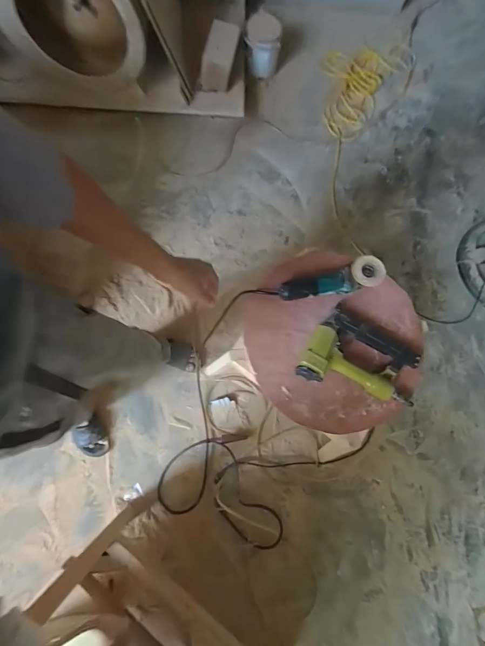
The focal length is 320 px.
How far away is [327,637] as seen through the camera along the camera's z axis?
109.0 cm

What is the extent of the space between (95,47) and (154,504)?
1.79m

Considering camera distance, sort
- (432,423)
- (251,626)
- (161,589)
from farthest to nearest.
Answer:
1. (432,423)
2. (251,626)
3. (161,589)

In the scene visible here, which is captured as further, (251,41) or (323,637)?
(251,41)

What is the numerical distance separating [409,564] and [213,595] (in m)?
0.70

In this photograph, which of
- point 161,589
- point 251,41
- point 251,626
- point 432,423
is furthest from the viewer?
point 251,41

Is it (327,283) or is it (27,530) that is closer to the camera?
(327,283)

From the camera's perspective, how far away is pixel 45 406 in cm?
52.0

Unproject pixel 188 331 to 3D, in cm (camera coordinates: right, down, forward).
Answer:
(-21.2, 3.3, 126.2)

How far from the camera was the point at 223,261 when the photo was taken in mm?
1407

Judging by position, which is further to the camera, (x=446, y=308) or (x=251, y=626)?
(x=446, y=308)

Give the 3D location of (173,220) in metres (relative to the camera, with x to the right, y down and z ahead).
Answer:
(-0.313, -0.464, 1.445)

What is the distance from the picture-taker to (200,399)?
1255 mm

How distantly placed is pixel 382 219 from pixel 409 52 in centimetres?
101.3

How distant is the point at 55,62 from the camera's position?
1311 mm

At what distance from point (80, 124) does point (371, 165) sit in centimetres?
139.1

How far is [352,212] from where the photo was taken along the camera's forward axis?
4.881ft

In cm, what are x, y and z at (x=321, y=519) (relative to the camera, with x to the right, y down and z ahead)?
(29.2, 72.4, 118.1)

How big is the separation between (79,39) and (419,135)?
5.132 feet

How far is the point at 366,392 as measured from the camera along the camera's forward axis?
2.914ft

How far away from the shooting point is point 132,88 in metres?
1.41

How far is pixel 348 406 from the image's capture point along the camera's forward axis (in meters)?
0.89

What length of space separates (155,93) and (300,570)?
6.606 ft
